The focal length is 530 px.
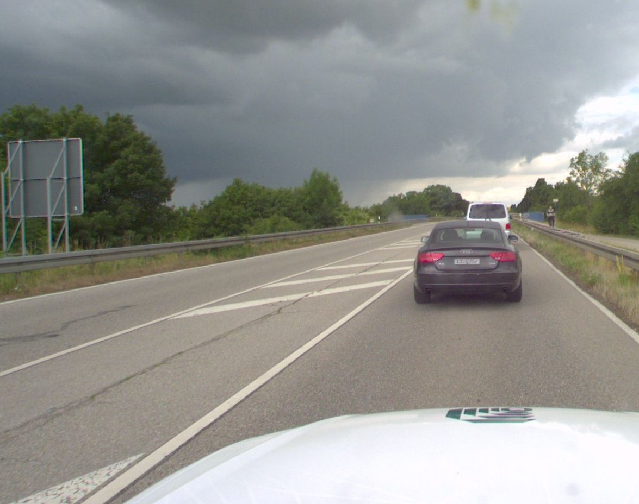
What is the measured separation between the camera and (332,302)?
9674mm

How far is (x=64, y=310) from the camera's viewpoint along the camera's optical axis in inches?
416

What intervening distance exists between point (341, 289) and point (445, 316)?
12.6 feet

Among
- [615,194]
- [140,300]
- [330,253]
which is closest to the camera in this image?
[140,300]

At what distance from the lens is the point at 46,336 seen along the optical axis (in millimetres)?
8363

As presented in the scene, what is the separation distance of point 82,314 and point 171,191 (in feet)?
82.3

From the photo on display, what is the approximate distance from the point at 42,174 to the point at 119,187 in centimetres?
1594

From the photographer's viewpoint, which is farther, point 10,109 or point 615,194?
point 10,109

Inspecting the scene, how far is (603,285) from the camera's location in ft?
28.3

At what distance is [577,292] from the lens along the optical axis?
8.93 m

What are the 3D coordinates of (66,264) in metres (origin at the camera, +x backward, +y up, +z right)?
(-14.43, -0.20, -5.37)

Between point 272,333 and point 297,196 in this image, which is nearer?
point 272,333

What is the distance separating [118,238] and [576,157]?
32.1 metres

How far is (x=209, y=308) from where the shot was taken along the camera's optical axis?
9762 mm

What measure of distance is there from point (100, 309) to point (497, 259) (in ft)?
22.2

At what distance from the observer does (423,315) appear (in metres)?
7.97

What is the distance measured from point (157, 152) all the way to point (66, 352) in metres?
27.9

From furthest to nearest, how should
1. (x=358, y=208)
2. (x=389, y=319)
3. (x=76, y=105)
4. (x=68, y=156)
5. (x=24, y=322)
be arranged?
(x=358, y=208), (x=76, y=105), (x=68, y=156), (x=24, y=322), (x=389, y=319)

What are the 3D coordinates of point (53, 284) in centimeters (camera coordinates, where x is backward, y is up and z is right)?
(-1368, -61, -532)

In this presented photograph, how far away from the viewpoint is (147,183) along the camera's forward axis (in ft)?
107

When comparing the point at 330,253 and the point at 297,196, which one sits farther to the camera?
the point at 297,196

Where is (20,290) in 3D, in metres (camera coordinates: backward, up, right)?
(-12.88, -0.67, -5.54)

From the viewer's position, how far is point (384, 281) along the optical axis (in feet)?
40.2
